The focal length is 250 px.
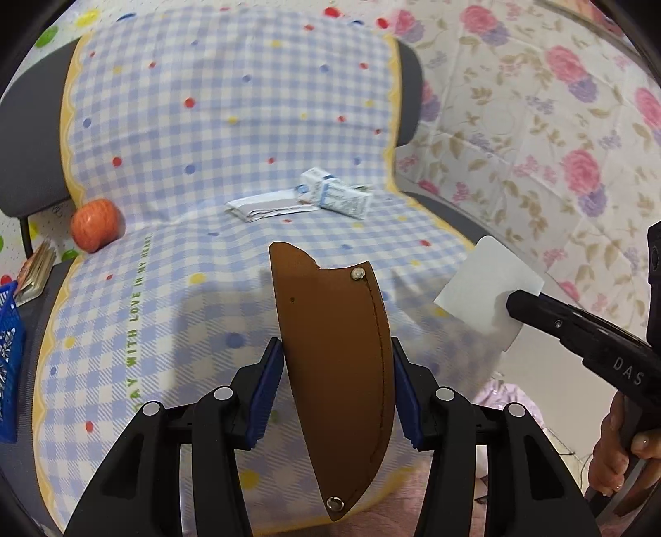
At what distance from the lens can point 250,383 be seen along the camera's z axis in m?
0.08

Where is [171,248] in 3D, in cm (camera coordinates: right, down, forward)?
(-17.8, -3.6, 24.0)

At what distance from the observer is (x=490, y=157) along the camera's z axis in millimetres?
495

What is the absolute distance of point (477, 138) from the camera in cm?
49.8

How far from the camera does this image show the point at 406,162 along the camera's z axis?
0.69 m

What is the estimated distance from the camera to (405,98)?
395mm

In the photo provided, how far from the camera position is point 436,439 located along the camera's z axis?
62mm

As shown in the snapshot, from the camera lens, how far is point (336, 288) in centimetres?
12.0

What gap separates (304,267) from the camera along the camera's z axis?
129mm

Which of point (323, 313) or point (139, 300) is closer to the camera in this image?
point (323, 313)

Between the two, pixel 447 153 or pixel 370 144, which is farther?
pixel 447 153

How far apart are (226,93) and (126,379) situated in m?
0.35

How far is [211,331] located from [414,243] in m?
0.27

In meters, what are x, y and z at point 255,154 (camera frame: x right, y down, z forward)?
(-0.118, -0.192, 0.340)

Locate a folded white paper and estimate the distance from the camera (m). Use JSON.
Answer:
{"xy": [267, 205], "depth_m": 0.323}

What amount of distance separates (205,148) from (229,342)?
282mm

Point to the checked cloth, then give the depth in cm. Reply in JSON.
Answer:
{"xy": [206, 124], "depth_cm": 26.9}

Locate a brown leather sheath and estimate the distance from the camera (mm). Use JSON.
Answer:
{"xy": [335, 364], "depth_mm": 105}

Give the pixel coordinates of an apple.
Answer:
(96, 224)

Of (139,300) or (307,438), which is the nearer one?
(307,438)

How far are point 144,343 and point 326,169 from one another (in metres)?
0.38

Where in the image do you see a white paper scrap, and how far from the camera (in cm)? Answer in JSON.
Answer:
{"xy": [488, 286], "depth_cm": 14.5}

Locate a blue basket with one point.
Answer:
[9, 364]
